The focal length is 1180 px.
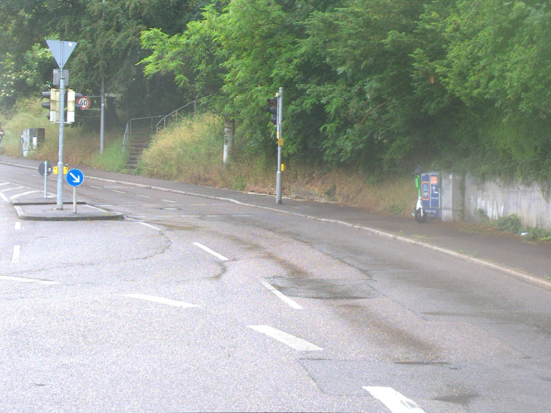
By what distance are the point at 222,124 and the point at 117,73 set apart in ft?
27.3

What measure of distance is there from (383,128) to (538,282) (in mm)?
16547

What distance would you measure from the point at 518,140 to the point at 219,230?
6.48 meters

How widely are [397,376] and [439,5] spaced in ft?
58.3

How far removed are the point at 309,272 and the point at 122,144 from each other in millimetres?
34969

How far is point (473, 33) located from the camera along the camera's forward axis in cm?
2218

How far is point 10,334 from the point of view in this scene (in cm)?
1100

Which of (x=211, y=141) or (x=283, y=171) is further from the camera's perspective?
(x=211, y=141)

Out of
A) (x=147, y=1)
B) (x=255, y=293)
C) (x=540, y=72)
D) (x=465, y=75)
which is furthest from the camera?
(x=147, y=1)

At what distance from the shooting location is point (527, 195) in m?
23.8

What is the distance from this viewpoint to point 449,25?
2219 centimetres

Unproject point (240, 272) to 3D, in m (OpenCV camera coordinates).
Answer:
(-0.51, 0.93, 16.87)

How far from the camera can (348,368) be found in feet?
31.0

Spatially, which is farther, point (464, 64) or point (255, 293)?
point (464, 64)

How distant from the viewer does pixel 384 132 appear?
32.2 meters

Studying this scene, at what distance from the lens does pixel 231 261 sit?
60.9 feet

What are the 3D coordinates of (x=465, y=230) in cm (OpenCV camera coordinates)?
(396, 49, 2473)

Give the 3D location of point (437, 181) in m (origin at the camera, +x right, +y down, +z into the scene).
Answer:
(3.84, -0.60, 28.02)

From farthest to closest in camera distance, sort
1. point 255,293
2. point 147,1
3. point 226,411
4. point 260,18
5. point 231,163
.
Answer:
1. point 147,1
2. point 231,163
3. point 260,18
4. point 255,293
5. point 226,411

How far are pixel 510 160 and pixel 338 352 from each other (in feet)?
49.1

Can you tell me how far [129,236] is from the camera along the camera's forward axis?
22.7 meters

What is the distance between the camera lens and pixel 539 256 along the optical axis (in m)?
18.8

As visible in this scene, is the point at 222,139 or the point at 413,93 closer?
the point at 413,93
